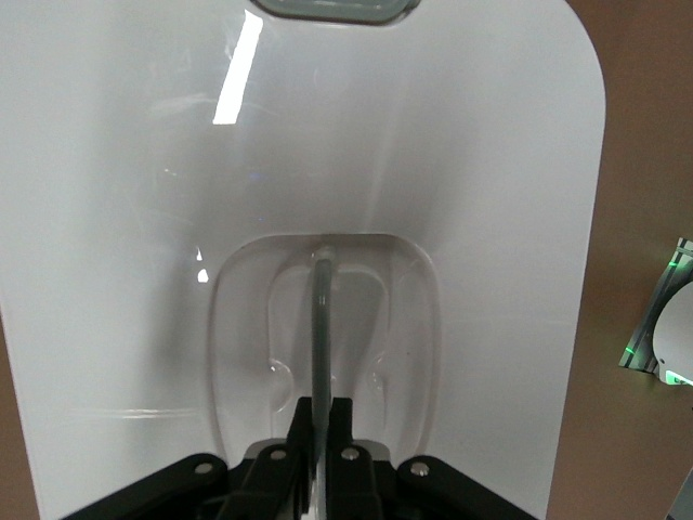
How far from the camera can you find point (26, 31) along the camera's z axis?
0.417ft

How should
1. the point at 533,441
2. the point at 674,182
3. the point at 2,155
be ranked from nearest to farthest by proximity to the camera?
1. the point at 2,155
2. the point at 533,441
3. the point at 674,182

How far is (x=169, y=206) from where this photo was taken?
0.155 m

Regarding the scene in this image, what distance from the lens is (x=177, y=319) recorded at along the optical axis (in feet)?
0.537

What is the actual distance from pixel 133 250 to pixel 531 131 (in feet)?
0.517

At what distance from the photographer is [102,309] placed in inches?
6.05

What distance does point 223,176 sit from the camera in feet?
0.509

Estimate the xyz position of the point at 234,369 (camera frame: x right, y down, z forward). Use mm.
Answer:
(-47, 43, 170)

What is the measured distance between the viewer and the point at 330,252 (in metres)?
0.167

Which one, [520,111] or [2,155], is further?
[520,111]

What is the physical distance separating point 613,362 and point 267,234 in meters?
0.601

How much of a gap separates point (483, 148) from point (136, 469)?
0.186 metres

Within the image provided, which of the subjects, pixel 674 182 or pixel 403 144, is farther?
pixel 674 182

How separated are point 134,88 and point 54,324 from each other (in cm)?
8.8

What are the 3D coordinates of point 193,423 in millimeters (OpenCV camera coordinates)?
(-64, 65, 170)

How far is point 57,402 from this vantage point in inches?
6.06

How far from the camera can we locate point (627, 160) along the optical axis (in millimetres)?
488

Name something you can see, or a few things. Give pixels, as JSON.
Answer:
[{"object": "clear handle", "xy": [322, 324]}]
